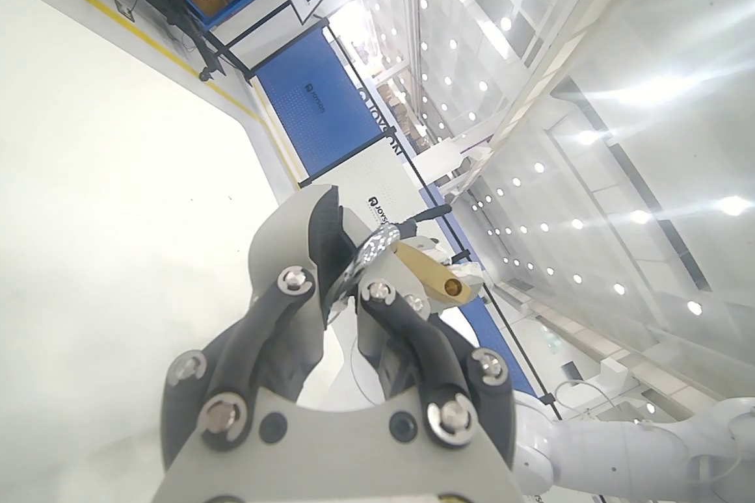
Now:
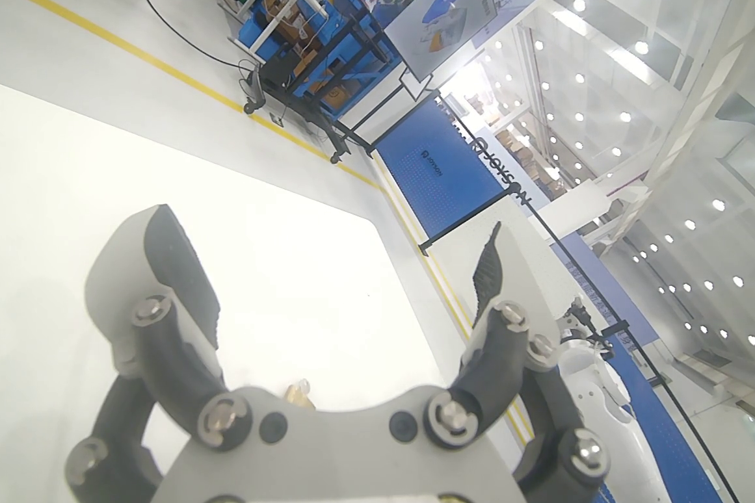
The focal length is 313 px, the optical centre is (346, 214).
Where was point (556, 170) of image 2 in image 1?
[424, 128]
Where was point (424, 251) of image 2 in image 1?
[303, 188]
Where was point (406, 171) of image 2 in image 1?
[287, 106]
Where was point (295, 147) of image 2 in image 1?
[150, 51]
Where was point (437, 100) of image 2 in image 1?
[326, 32]
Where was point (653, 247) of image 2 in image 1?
[488, 198]
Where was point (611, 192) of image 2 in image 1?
[464, 150]
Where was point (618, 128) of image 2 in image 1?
[476, 95]
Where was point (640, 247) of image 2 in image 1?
[478, 198]
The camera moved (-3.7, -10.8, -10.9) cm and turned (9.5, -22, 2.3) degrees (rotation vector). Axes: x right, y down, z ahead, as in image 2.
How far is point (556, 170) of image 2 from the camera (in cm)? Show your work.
Same point in image 1: (424, 128)
Lens distortion: small
With the camera's turn undone = (424, 128) rotated by (-9.5, 22, -2.3) degrees = (564, 165)
Disparity in x = 564 - 556 = 8 px, too small to triangulate
Estimated depth ≈ 643.1 cm
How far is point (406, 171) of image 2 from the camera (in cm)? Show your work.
Same point in image 1: (287, 106)
Lens distortion: small
With the camera's turn undone = (287, 106) rotated by (-9.5, 22, -2.3) degrees = (406, 162)
Disparity in y = 162 - 171 = -9 px, too small to triangulate
Estimated depth ≈ 380.6 cm
